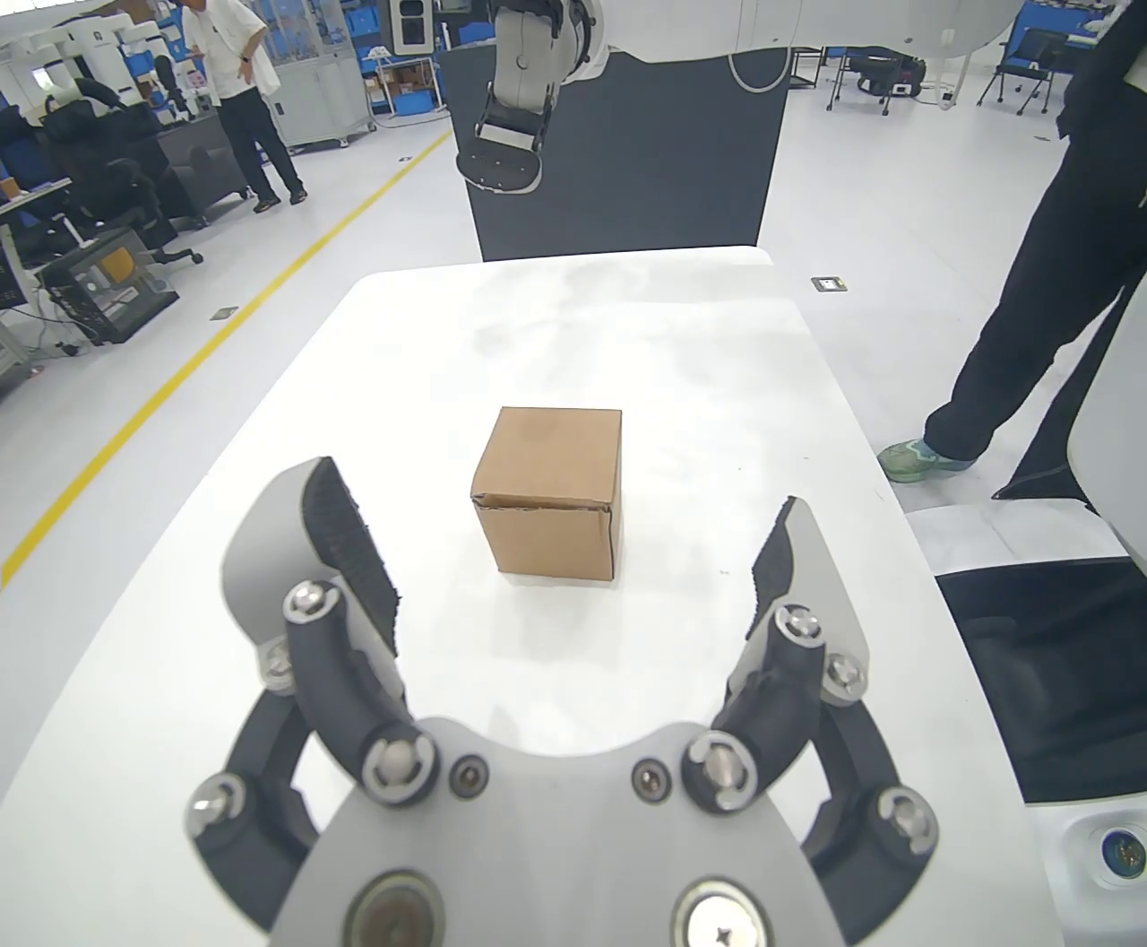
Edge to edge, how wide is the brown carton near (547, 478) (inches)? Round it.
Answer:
3 in.
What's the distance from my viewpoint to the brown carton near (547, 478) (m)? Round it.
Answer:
0.24 m.
